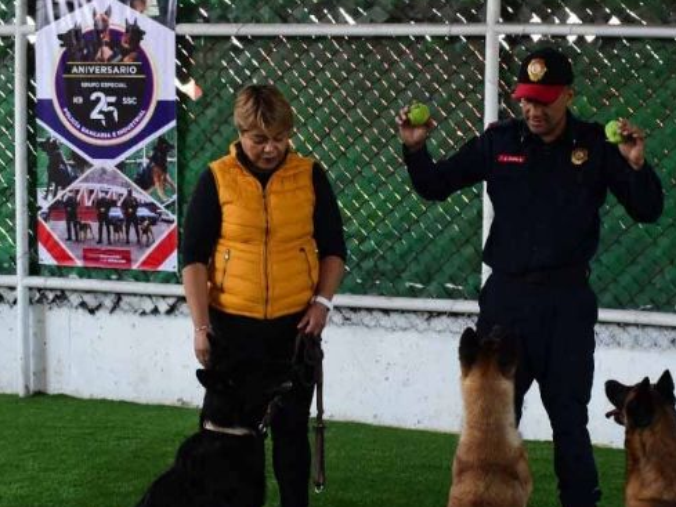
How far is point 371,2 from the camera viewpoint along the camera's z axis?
6.33 meters

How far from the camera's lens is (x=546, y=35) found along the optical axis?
5.83m

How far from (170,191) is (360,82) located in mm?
1257

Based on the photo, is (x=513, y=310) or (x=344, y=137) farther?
(x=344, y=137)

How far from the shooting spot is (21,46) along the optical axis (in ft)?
22.8

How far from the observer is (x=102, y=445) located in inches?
232

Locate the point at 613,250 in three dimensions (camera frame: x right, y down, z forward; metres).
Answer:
(1.38, -0.02, 5.83)

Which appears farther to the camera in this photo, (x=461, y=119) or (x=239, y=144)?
(x=461, y=119)

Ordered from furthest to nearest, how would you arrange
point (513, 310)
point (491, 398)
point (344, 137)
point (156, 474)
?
1. point (344, 137)
2. point (156, 474)
3. point (513, 310)
4. point (491, 398)

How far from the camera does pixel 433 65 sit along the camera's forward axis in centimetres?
615

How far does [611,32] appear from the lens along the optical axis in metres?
5.69

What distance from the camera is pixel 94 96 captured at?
22.4ft

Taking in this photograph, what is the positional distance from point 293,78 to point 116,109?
1.05 m

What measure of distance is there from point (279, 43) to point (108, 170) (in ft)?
4.07

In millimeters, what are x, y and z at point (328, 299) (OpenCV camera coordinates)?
(-33, 163, 4235)

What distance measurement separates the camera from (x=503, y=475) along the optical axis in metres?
3.44

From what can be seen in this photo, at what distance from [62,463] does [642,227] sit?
118 inches

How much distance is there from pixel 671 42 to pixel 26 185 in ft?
12.2

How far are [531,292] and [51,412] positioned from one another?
11.2 ft

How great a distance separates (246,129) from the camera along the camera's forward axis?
3.97 m

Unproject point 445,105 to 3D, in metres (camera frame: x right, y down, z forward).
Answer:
(0.56, -0.77, 6.15)

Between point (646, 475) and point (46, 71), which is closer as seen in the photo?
point (646, 475)

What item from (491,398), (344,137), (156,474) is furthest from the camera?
(344,137)
